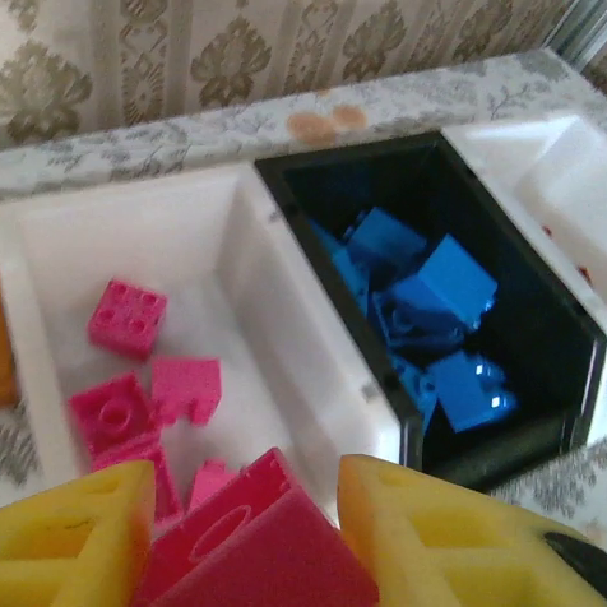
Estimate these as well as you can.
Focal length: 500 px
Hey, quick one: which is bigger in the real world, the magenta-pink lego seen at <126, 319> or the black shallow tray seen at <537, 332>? The black shallow tray.
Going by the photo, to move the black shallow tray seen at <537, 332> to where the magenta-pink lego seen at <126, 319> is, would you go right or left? Left.
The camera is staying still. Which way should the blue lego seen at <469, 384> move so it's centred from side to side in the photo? Left.
